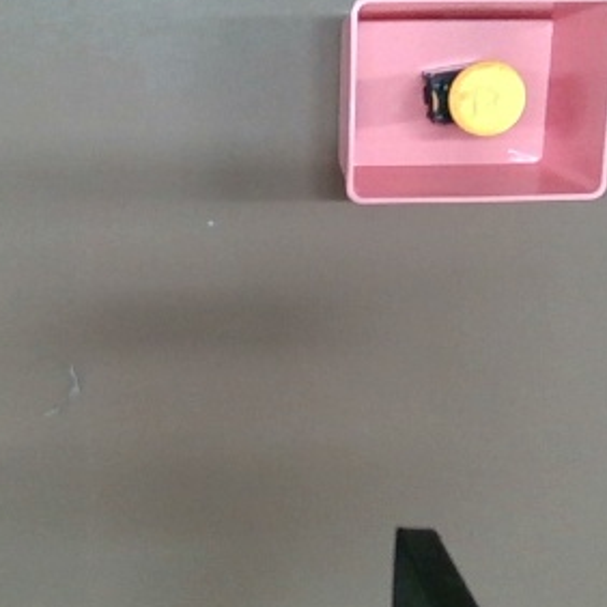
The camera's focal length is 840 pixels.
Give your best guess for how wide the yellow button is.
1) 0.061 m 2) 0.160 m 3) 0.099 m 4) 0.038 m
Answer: 4)
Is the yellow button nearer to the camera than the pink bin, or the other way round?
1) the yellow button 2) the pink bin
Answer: 1)
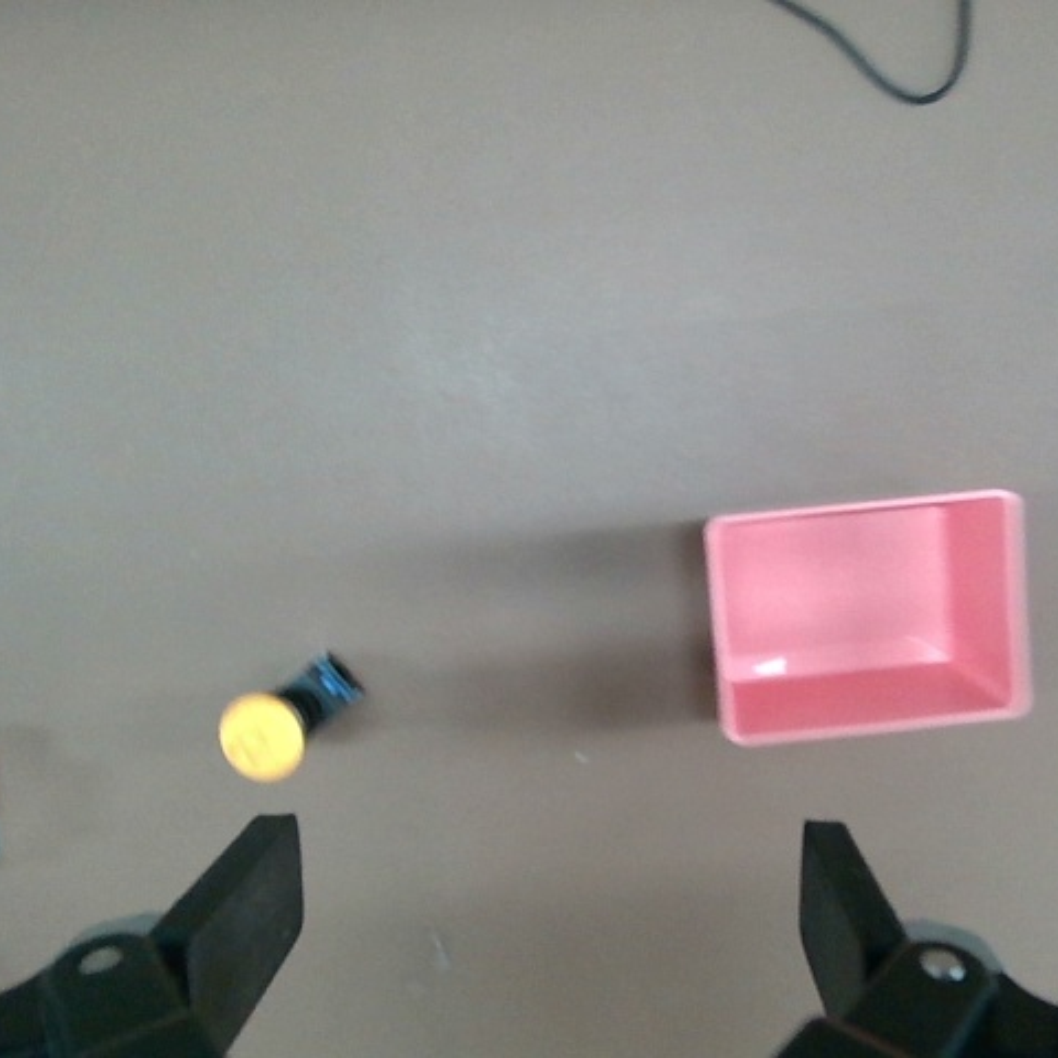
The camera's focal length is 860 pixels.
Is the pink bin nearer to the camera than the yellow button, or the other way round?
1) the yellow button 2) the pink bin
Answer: 1)
